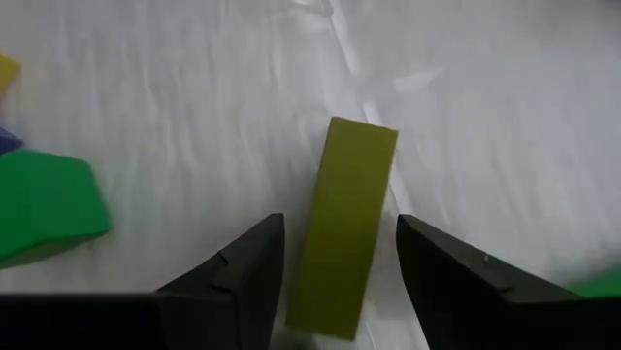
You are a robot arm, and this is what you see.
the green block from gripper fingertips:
95 mm
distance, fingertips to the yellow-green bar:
2 mm
